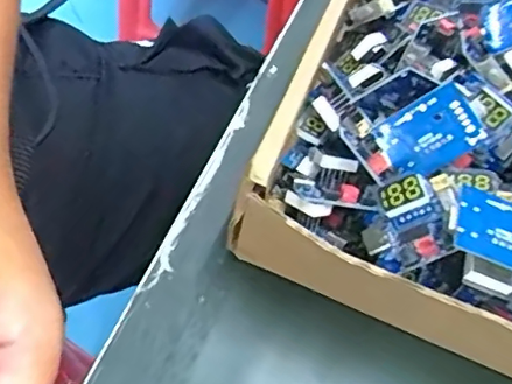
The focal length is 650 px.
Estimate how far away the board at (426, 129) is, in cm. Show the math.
Edges: (370, 169), (472, 107)
Actual size ≈ 3.6 cm
Size in the image = sqrt((472 - 370)^2 + (169 - 107)^2) = 119 px
Distance from the camera = focal length * actual size / size in the image = 650 * 3.6 / 119 = 19.7 cm
